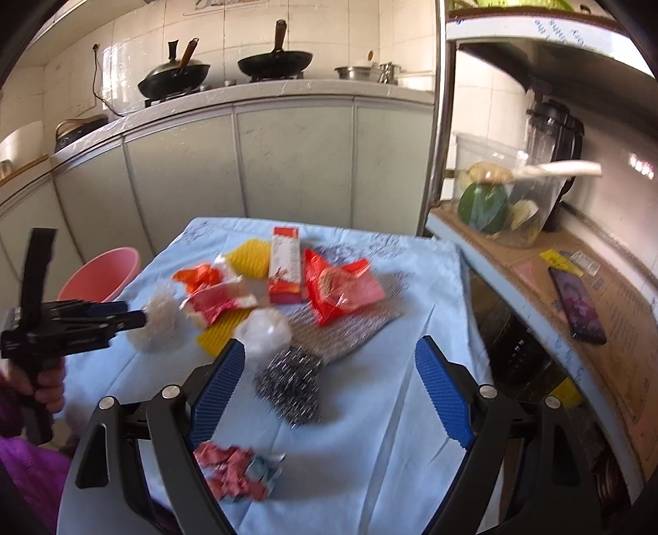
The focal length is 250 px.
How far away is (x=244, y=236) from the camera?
425 millimetres

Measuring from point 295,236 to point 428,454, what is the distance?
0.33m

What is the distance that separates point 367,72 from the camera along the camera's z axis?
716mm

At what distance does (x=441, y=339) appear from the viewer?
25.8 cm

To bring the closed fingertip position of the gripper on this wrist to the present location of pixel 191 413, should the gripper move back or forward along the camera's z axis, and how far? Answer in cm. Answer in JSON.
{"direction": "back", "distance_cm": 6.6}

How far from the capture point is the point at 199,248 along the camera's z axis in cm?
40.1

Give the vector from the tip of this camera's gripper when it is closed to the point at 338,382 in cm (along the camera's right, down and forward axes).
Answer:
(0.7, 6.9, 9.6)

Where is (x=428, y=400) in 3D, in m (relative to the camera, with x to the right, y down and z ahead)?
(0.092, 0.121, 0.204)

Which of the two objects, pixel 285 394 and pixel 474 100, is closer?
pixel 285 394

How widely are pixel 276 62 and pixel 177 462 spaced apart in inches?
41.51

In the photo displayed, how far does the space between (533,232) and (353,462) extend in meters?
0.43

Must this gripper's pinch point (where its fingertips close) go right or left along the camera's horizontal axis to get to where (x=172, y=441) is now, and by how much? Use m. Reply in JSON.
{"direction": "left", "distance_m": 0.045}

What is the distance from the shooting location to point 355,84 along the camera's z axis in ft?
2.17

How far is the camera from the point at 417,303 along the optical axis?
30.4 cm

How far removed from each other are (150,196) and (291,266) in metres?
0.71

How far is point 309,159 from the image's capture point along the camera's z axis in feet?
2.62

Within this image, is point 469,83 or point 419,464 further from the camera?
point 469,83

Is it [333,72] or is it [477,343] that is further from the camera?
[333,72]

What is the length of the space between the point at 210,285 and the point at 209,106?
640mm

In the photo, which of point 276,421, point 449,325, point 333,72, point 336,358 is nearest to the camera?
point 276,421

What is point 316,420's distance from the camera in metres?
0.19

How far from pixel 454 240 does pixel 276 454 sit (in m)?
0.42

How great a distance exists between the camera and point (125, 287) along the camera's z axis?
0.31 metres

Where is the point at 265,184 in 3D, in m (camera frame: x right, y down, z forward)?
(-0.217, -0.293, 0.800)

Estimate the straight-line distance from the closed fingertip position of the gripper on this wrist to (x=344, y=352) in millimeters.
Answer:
125

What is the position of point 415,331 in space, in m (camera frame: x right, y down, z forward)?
(0.098, 0.068, 0.273)

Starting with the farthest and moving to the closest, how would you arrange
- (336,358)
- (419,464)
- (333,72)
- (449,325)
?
(333,72)
(449,325)
(336,358)
(419,464)
